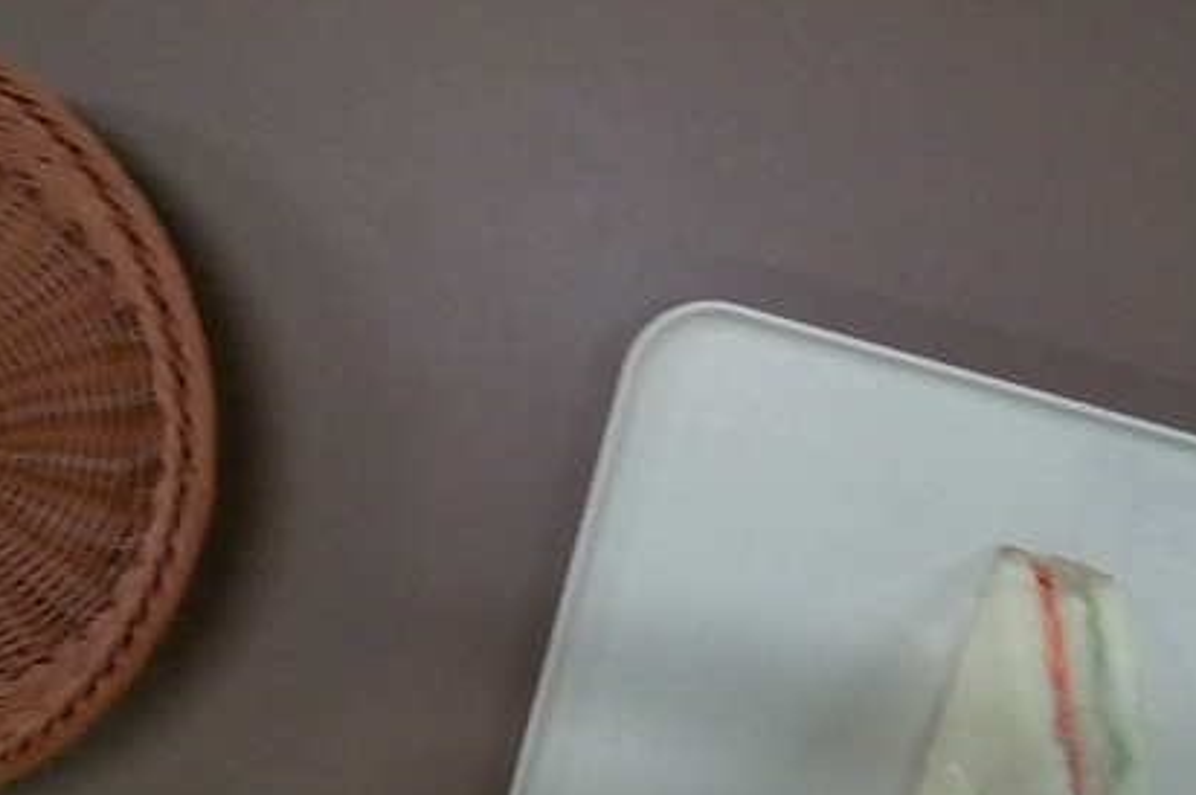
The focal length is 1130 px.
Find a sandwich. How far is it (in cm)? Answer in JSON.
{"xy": [1031, 750], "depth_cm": 42.5}
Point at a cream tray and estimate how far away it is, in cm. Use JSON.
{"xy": [753, 639], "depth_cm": 45.3}
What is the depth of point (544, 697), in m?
0.46
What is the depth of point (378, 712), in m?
0.46
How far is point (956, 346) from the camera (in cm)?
43.6
